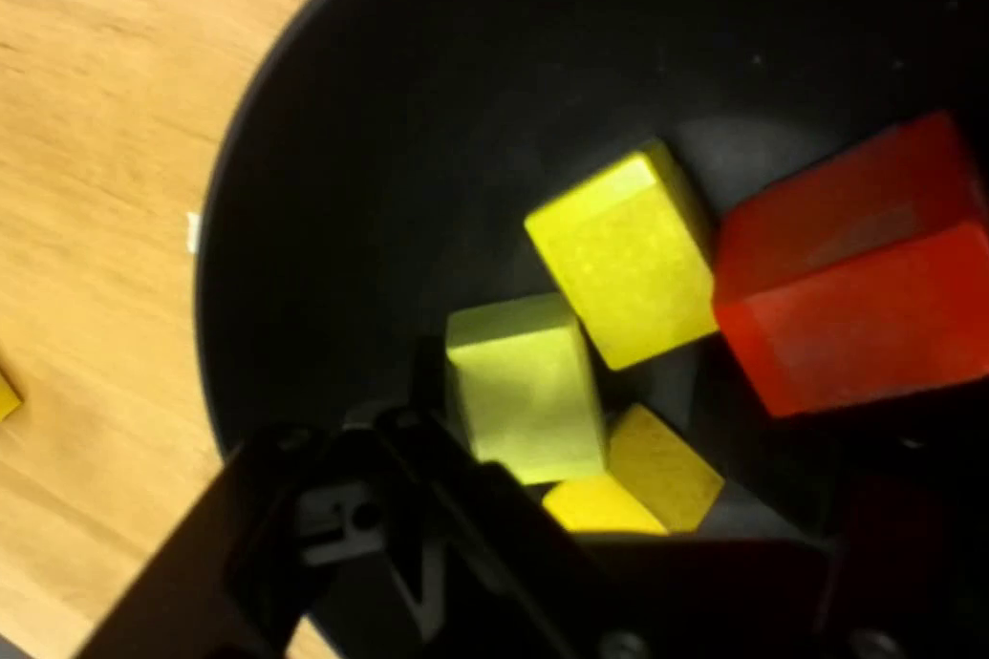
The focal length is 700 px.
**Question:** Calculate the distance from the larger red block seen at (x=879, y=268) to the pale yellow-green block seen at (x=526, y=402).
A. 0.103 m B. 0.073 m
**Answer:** B. 0.073 m

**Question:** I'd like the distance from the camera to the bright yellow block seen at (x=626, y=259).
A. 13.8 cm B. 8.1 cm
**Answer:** A. 13.8 cm

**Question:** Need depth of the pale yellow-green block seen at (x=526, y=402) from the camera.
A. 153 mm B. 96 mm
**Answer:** A. 153 mm

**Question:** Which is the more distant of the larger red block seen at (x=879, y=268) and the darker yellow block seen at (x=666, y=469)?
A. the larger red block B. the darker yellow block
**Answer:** B. the darker yellow block

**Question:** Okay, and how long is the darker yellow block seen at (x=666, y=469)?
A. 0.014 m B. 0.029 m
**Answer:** B. 0.029 m

